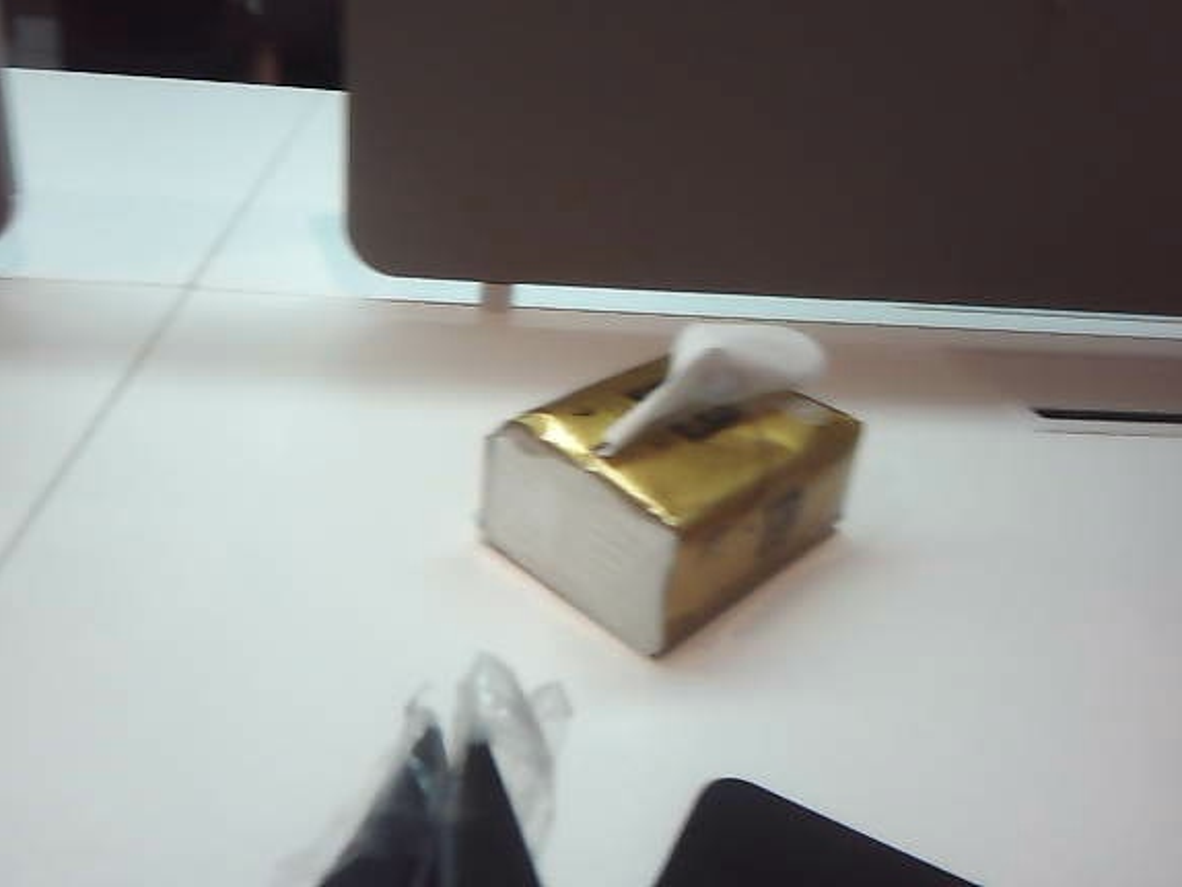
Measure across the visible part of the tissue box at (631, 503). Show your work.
Real span ≈ 13.5 cm
Edges: (534, 574), (786, 393)
Apparent span = √((786 - 534)² + (574 - 393)²) = 310 px
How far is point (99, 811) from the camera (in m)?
0.27
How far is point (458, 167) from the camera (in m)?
0.57
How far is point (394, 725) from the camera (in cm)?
30.6
